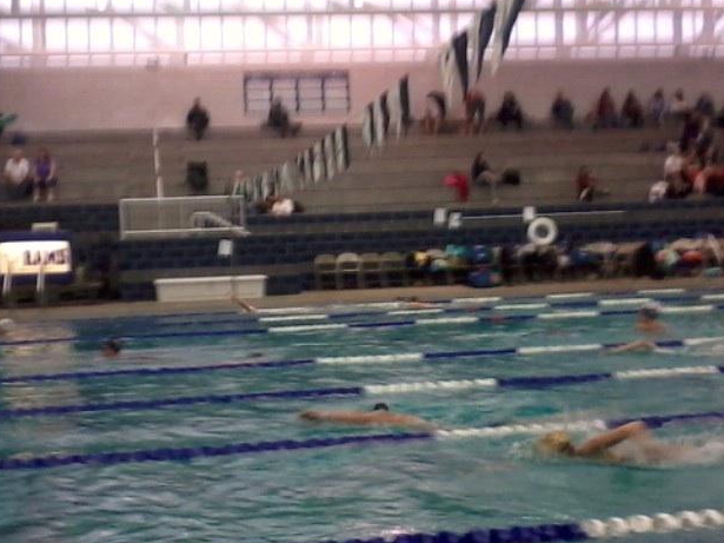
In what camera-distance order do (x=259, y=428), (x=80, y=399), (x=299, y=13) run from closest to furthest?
(x=259, y=428) < (x=80, y=399) < (x=299, y=13)

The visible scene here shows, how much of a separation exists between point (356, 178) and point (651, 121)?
6.31 metres

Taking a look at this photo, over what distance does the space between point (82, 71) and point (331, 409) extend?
1988 centimetres

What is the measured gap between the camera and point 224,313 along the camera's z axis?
1296 centimetres

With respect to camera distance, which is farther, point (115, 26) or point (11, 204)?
point (115, 26)

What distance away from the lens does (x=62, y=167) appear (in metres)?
20.8

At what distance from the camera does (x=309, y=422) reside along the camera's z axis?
19.3 ft

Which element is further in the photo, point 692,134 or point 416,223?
point 692,134

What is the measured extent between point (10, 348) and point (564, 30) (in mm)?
18694

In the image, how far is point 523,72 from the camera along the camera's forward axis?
26023 mm

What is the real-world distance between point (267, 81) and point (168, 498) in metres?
21.6

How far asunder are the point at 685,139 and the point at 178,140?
935 cm

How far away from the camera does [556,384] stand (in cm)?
701

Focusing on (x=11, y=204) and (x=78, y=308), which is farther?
(x=11, y=204)

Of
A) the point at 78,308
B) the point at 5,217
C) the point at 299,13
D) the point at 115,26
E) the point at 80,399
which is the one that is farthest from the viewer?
the point at 115,26

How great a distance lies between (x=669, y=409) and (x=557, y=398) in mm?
697

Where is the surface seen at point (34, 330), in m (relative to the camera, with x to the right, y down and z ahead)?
(-3.23, 0.58, 11.60)

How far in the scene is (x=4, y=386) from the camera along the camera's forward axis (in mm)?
7515

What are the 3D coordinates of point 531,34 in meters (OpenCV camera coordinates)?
(3.67, -5.13, 25.81)

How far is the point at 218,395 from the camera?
6877 millimetres

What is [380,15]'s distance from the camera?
904 inches

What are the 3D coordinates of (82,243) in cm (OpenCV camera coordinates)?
(-358, -36, 1510)

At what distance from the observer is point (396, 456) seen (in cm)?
502
